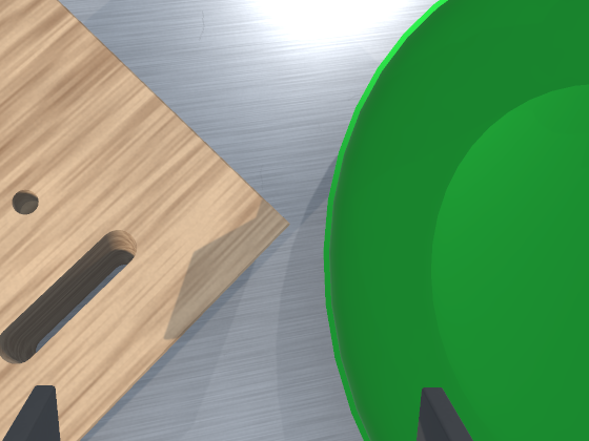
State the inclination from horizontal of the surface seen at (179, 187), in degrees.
0

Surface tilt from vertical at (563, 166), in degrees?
90

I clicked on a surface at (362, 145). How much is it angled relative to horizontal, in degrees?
37

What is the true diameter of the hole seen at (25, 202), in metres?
0.006

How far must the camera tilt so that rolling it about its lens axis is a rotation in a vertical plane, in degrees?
71

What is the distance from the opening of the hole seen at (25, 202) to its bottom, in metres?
0.010

